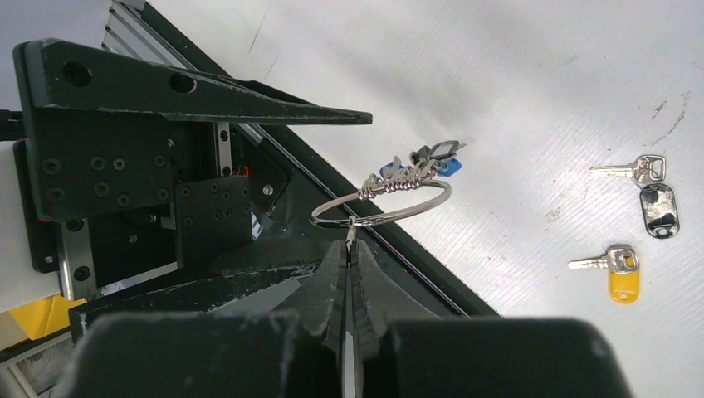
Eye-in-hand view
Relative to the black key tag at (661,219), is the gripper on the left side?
yep
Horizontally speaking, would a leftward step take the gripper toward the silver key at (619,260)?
nope
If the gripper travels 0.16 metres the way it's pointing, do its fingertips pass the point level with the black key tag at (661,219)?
yep
